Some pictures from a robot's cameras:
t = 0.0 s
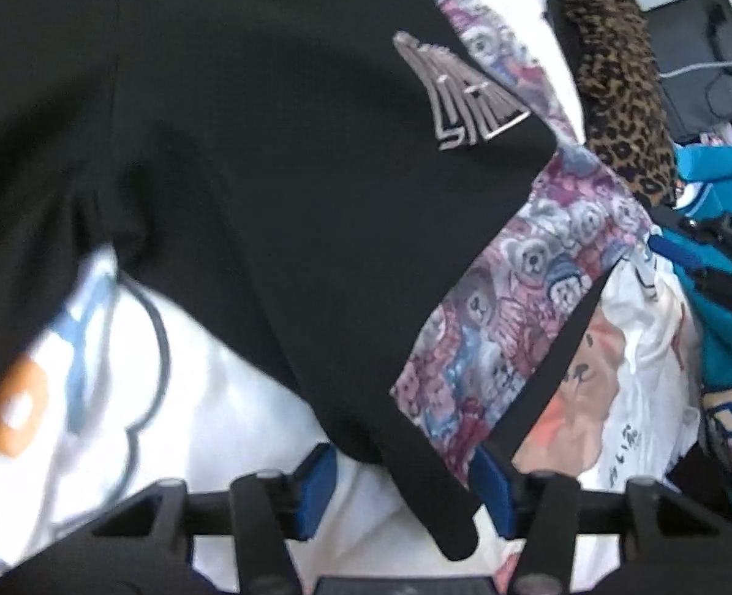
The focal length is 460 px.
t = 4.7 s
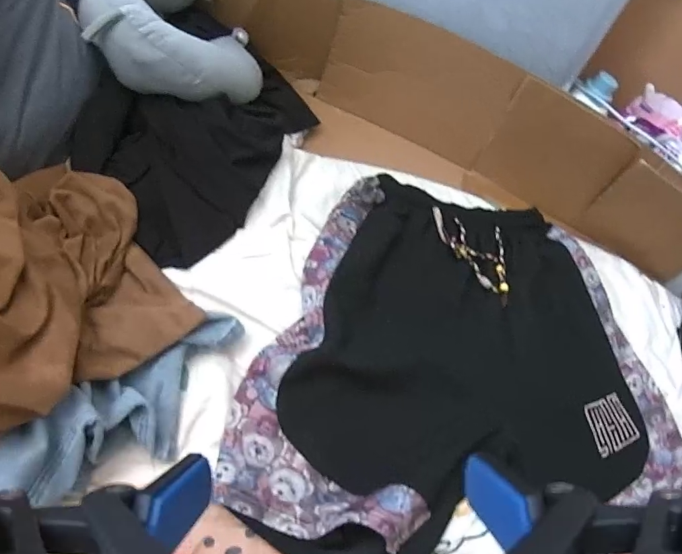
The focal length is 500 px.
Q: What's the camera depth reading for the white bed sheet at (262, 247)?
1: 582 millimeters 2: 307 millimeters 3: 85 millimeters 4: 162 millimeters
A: 1
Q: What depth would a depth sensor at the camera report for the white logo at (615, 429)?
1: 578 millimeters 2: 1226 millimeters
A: 1
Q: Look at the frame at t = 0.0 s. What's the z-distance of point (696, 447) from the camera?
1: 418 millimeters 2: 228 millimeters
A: 1
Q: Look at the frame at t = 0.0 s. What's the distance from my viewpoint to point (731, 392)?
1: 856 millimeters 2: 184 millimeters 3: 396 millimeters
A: 3
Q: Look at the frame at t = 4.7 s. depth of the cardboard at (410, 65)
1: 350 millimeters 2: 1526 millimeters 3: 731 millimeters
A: 3
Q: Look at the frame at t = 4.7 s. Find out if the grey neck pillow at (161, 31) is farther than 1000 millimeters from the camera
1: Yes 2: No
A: 2
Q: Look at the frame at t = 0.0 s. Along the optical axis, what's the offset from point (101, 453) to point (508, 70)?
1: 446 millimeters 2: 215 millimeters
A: 2
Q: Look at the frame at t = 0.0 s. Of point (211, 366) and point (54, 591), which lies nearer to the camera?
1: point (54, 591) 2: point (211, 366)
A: 1
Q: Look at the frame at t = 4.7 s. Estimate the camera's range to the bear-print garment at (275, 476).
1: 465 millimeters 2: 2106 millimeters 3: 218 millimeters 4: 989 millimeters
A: 1
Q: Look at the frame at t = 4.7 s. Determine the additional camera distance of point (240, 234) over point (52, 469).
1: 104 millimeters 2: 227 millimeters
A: 2
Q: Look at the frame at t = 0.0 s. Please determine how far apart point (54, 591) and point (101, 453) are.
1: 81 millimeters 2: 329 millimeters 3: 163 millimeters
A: 1
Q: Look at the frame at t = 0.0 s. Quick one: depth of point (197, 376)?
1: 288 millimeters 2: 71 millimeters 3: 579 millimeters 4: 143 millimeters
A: 4
